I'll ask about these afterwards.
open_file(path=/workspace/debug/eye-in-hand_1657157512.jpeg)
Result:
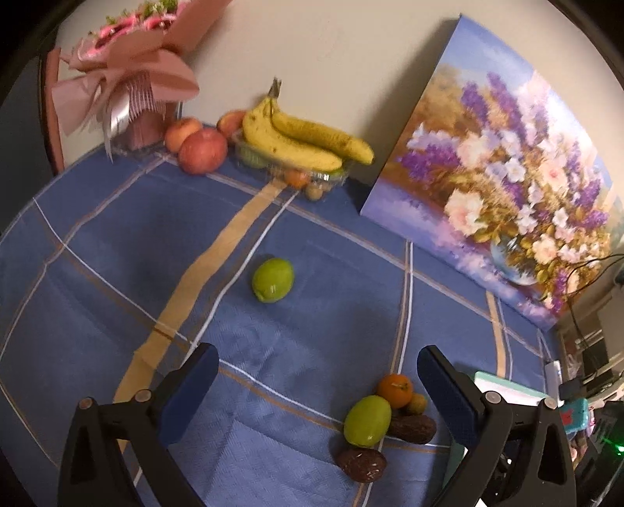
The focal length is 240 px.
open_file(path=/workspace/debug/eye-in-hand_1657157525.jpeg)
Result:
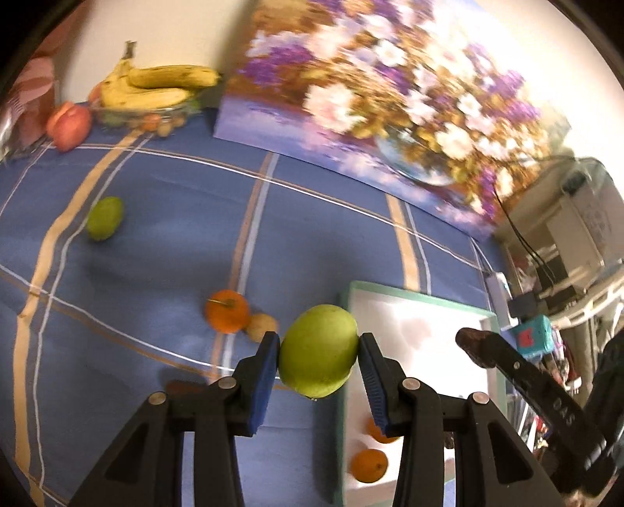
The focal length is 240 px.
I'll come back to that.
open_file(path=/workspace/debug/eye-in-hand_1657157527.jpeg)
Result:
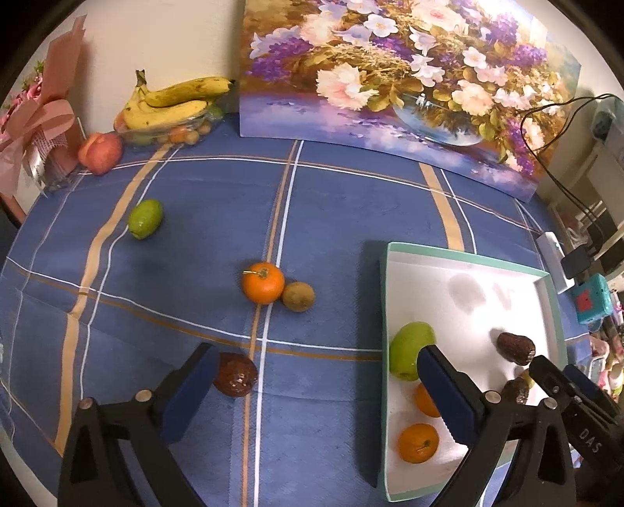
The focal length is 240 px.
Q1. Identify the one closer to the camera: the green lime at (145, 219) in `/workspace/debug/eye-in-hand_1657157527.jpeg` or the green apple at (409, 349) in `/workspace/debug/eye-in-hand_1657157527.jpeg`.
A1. the green apple

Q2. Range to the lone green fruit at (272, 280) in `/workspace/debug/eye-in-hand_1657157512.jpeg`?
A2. Approximately 219 mm.

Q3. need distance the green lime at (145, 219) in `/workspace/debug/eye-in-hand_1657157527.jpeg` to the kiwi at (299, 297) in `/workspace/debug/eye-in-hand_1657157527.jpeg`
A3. I get 188 mm.

